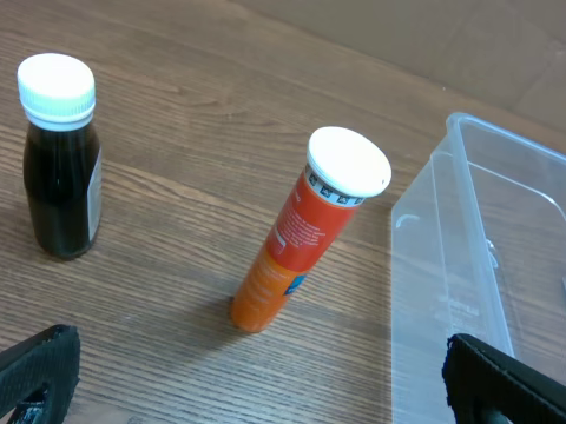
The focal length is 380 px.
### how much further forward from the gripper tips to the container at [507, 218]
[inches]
9.5 inches

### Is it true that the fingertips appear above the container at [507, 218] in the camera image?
no

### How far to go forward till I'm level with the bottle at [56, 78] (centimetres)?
9.6 centimetres

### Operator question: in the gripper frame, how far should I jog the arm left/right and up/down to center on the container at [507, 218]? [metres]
0.227 metres to the right, 0.086 metres down

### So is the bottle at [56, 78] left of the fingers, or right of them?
left

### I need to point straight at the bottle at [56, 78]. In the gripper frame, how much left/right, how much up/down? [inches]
3.3 inches to the left, 2.1 inches up

